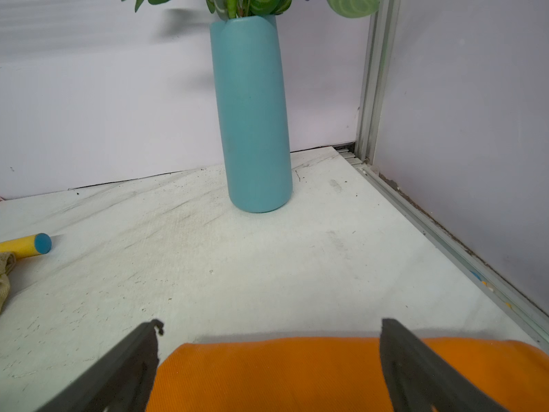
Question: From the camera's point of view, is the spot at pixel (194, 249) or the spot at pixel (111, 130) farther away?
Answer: The spot at pixel (111, 130).

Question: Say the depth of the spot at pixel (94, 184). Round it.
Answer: 0.44 meters.

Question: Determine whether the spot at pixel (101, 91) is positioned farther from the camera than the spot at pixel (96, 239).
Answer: Yes.

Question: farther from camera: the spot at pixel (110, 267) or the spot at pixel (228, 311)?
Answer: The spot at pixel (110, 267).

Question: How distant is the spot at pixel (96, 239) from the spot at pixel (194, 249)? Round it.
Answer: 0.15 meters.

